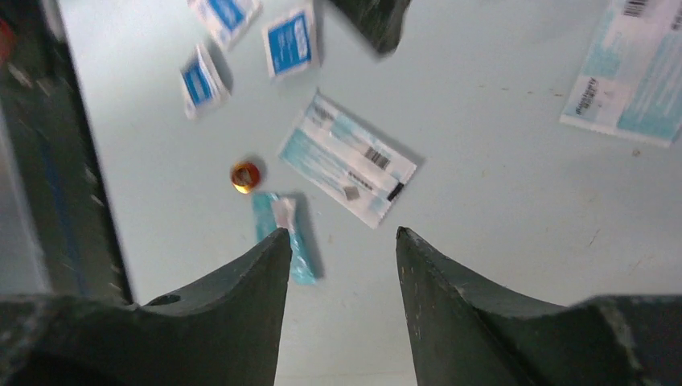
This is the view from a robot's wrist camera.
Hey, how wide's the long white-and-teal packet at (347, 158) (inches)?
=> Approximately 2.3 inches.
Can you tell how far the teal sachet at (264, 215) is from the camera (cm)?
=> Its depth is about 29.8 centimeters.
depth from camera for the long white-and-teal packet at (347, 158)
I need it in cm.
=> 26.9 centimeters or so.
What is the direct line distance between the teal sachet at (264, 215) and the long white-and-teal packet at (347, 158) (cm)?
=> That's roughly 8.9 centimeters.
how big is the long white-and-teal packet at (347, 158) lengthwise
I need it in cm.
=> Maybe 10.0 centimeters.
